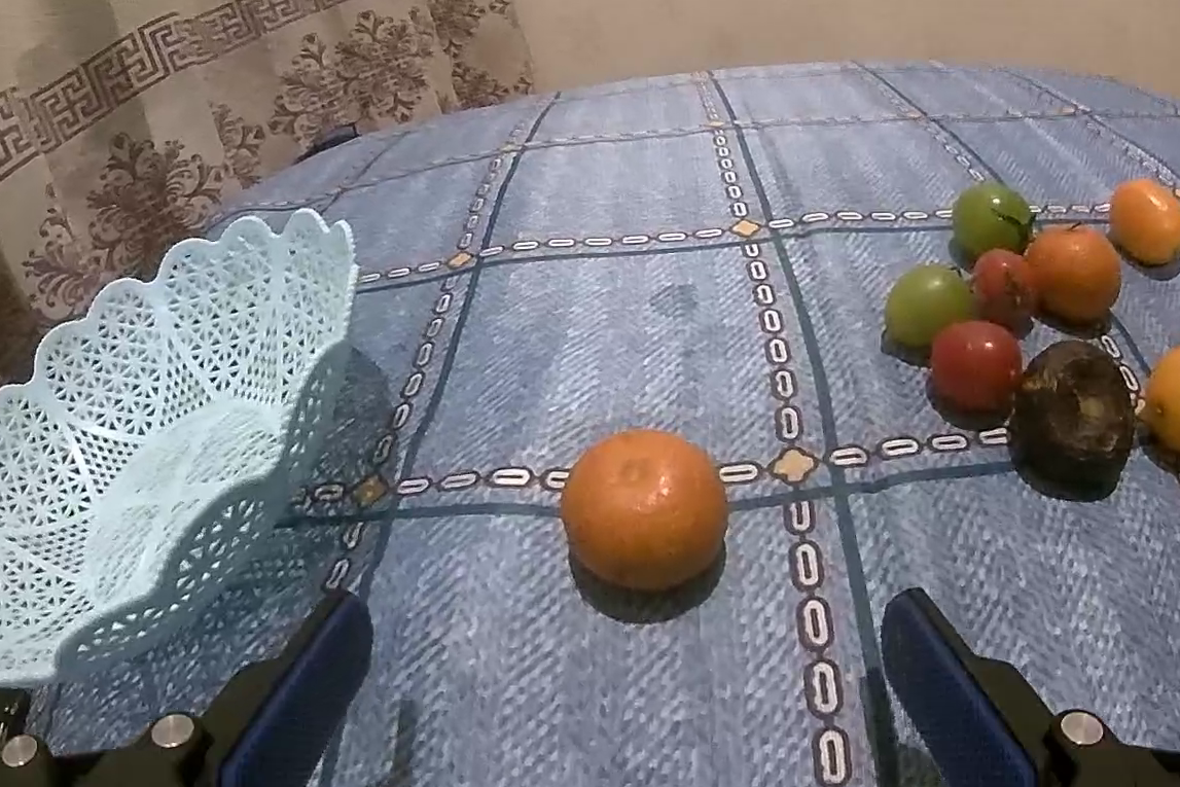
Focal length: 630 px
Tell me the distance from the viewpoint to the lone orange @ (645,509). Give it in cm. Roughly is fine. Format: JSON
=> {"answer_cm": 13}
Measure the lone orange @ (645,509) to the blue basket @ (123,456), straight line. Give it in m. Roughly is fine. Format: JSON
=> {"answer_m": 0.24}
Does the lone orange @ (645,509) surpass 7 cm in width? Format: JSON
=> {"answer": false}
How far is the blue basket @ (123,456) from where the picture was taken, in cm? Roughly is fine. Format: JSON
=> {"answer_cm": 21}
